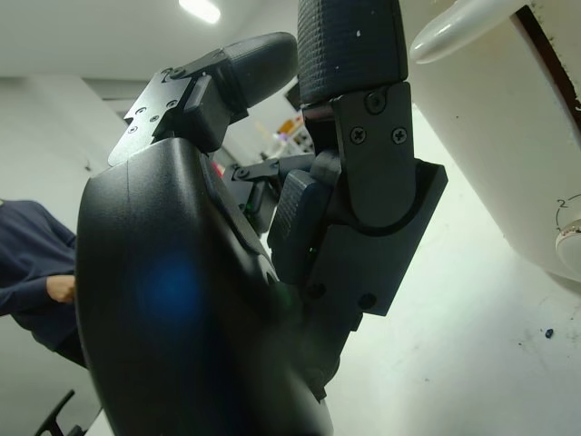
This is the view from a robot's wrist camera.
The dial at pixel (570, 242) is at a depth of 8.8 cm.
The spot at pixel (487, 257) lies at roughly 17.3 cm from the camera.
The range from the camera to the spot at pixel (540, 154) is 9.1 cm.
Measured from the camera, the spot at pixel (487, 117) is 9.7 cm away.
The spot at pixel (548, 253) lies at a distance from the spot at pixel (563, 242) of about 3.5 cm.
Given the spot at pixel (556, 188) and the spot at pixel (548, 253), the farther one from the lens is the spot at pixel (548, 253).
